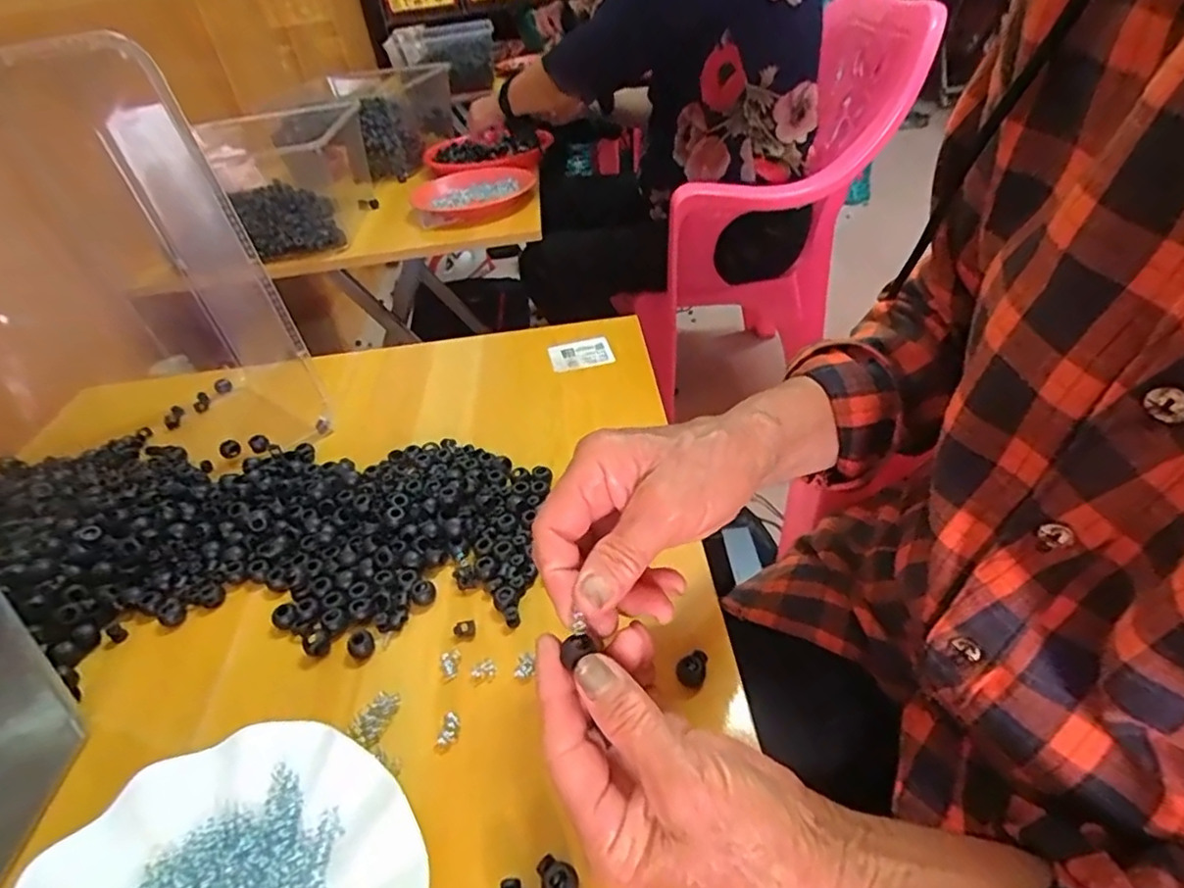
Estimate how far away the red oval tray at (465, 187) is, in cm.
99.1
